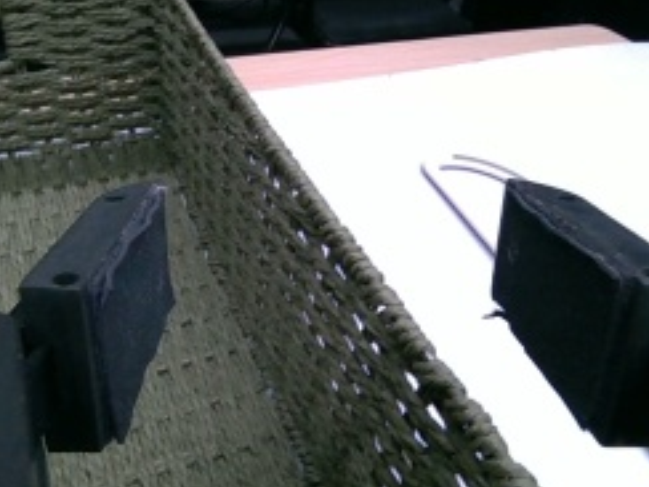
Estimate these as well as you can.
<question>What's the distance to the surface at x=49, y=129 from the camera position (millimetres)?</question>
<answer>356 mm</answer>
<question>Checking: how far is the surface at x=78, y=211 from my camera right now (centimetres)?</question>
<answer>33.6 cm</answer>
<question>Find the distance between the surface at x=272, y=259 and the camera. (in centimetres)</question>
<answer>23.2 cm</answer>
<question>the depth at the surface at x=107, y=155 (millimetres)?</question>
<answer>375 mm</answer>
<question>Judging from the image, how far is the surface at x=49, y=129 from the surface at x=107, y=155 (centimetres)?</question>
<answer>3.9 cm</answer>
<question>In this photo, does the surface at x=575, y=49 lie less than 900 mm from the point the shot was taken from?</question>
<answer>yes</answer>
